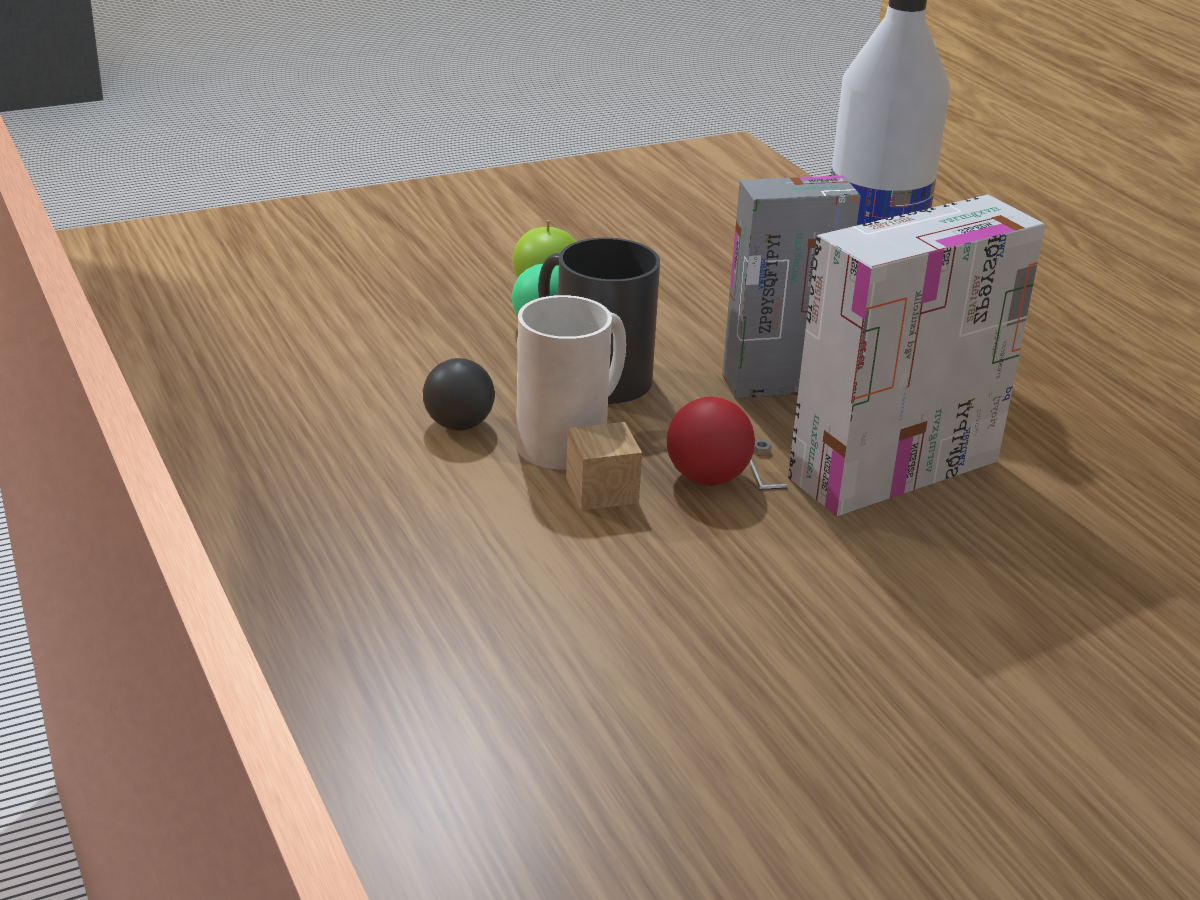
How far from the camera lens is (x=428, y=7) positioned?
4.541 meters

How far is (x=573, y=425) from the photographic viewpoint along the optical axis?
122.9 cm

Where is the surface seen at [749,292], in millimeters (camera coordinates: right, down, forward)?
(119, -126, 1299)

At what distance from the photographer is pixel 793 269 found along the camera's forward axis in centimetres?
129.6

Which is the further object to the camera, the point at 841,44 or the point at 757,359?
the point at 841,44

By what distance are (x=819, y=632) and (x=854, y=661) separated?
35 mm

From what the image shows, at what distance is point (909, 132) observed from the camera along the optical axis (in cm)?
131.6

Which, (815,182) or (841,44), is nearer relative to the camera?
(815,182)

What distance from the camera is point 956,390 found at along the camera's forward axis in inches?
47.72

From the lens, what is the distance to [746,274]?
1.291 meters

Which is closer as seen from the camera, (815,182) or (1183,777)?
(1183,777)

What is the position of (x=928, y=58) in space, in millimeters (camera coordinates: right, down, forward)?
(263, -314, 1305)

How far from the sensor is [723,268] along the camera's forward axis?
5.126 feet

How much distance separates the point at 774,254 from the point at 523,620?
38.3 centimetres

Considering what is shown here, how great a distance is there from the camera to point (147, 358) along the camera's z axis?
137.0cm

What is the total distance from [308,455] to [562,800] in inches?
16.40

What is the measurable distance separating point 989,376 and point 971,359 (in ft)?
0.099
